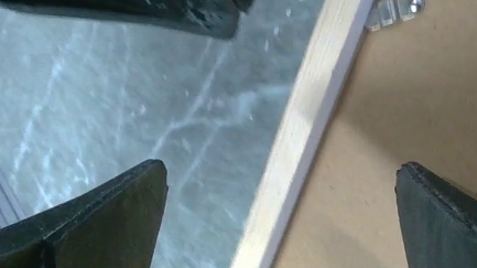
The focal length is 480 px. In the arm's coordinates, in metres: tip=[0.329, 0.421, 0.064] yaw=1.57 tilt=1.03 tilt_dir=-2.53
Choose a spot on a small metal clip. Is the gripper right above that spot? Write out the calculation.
Small metal clip: at (396, 9)
Where the gripper would land: (355, 155)
Gap right in the image: about 0.018 m
Gap up in the image: about 0.051 m
Image right, in the arm's axes = (cos(yaw), sin(yaw)) = (cos(1.57), sin(1.57)) = (0.001, 1.000)
Image up, in the arm's axes = (-sin(yaw), cos(yaw)) = (-1.000, 0.001)
Move = gap right * image right + gap up * image up = 0.018 * (0.001, 1.000) + 0.051 * (-1.000, 0.001) = (-0.051, 0.018) m
Target = tip + move = (0.329, 0.421) + (-0.051, 0.018) = (0.278, 0.439) m
Length of the move = sqrt((-0.051)^2 + 0.018^2) = 0.054 m
Lined up (within 0.02 m)? 0.054 >= 0.02, so no
